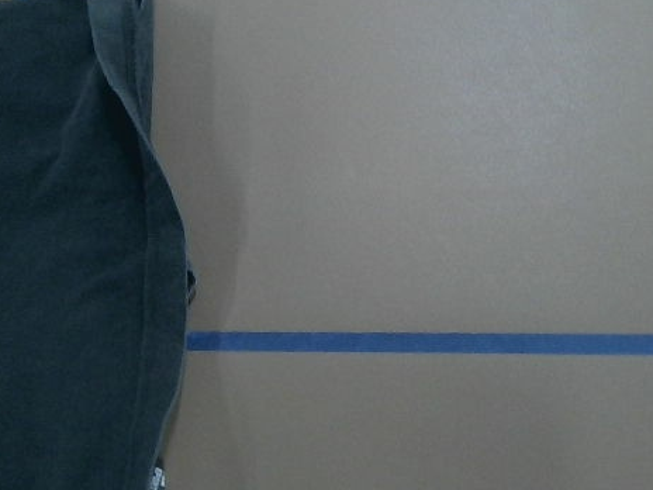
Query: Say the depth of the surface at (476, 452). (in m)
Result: 0.30 meters
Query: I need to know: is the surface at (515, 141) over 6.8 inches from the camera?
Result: Yep
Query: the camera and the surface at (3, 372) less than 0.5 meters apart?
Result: Yep
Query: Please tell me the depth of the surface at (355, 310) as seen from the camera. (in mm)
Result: 323 millimeters
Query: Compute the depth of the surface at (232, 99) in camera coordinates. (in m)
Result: 0.37 meters
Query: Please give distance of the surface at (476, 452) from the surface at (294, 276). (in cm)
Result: 12 centimeters
